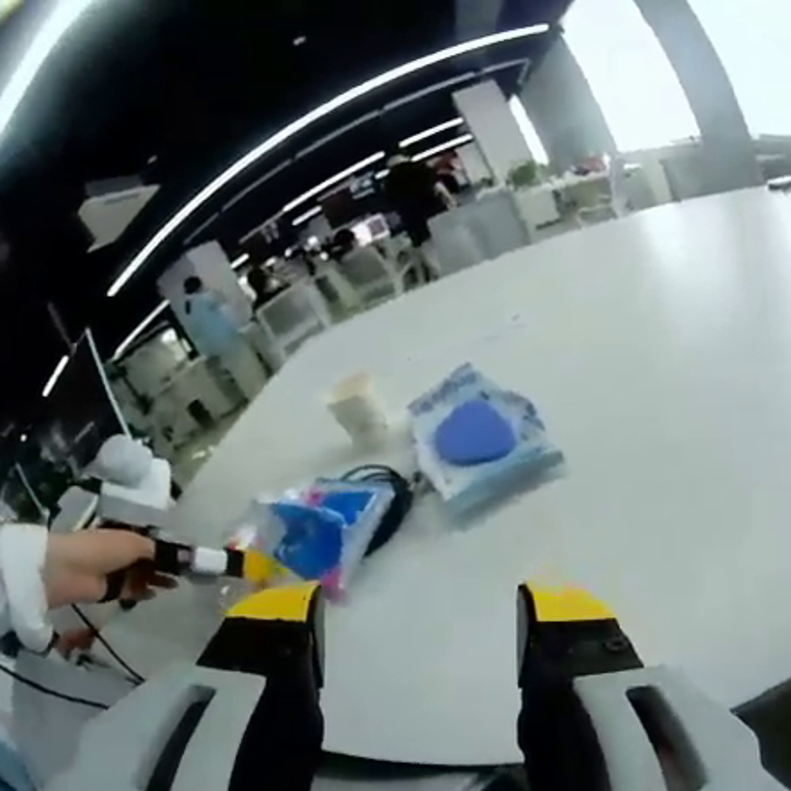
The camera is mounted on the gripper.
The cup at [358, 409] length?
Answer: 3.6 inches
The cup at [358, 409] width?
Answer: 2.4 inches
